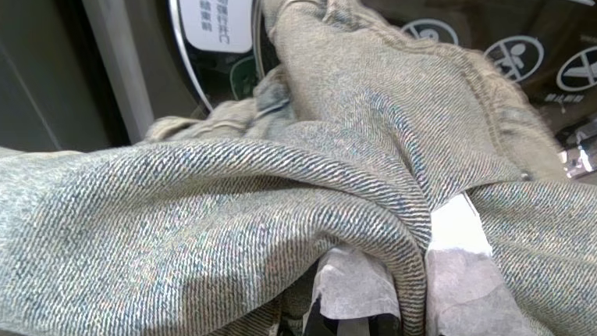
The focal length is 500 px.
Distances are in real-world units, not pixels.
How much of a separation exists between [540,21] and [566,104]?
116mm

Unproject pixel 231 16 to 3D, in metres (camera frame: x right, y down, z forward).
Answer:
(-0.045, -0.105, 0.370)

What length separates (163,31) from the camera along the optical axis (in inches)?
15.73

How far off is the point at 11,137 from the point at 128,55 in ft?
0.659

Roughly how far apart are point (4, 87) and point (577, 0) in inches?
19.33

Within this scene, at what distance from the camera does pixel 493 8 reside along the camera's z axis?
365 mm

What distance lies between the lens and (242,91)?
1.429 ft

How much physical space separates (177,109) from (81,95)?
11.4cm

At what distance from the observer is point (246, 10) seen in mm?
364

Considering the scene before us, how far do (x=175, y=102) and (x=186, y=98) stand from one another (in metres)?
0.015

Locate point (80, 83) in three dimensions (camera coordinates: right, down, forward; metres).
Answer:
(-0.207, -0.080, 0.521)

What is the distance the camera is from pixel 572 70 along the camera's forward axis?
0.415m

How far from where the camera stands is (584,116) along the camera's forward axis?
475 millimetres

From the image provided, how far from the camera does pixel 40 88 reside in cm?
50.6

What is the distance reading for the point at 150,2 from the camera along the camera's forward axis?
37.7 cm

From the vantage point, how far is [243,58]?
0.402 metres

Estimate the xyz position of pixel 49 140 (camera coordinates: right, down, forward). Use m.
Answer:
(-0.259, -0.028, 0.567)
